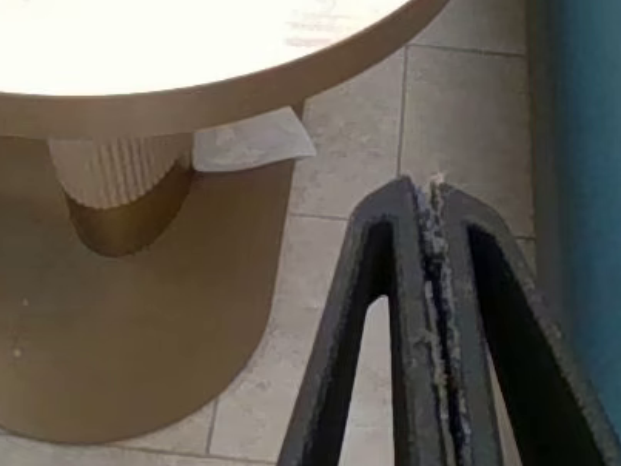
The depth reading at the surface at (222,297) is 1062 mm.
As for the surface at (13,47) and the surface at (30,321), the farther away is the surface at (30,321).
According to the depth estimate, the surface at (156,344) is 1028 mm from the camera.
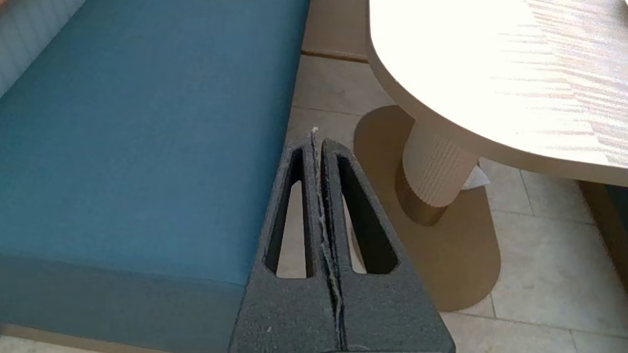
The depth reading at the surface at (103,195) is 625 mm.
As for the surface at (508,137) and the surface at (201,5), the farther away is the surface at (201,5).
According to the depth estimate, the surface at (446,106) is 377 mm from the camera.
